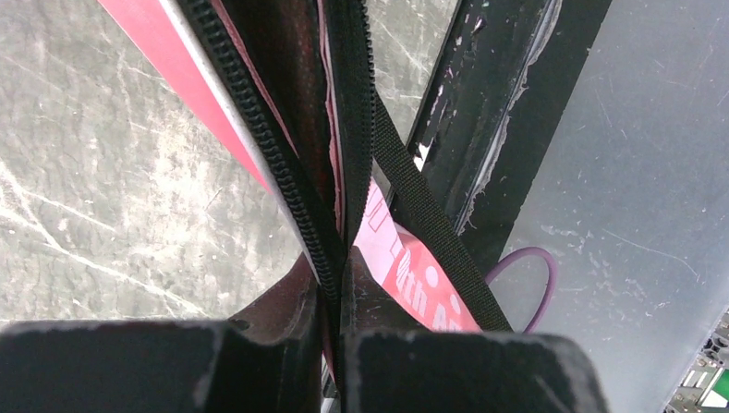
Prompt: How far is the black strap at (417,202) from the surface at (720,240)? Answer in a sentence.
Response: The black strap at (417,202) and the surface at (720,240) are 17.4 inches apart.

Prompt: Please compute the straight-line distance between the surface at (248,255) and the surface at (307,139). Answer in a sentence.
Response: The 3D distance between the surface at (248,255) and the surface at (307,139) comes to 8.9 inches.

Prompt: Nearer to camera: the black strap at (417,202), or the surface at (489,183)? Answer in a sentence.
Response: Looking at the black strap at (417,202) and the surface at (489,183), what sits nearer the lens is the black strap at (417,202).

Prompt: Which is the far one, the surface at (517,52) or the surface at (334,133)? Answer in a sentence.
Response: Between the surface at (517,52) and the surface at (334,133), the greater distance from the camera belongs to the surface at (517,52).

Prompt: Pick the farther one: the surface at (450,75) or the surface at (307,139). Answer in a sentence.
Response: Of the two, the surface at (450,75) and the surface at (307,139), the farther is the surface at (450,75).

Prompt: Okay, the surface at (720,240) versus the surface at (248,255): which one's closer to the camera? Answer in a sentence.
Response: The nearer to the camera, of the surface at (720,240) and the surface at (248,255), is the surface at (248,255).

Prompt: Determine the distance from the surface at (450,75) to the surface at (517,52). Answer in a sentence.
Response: Between the surface at (450,75) and the surface at (517,52), the distance is 2.3 inches.

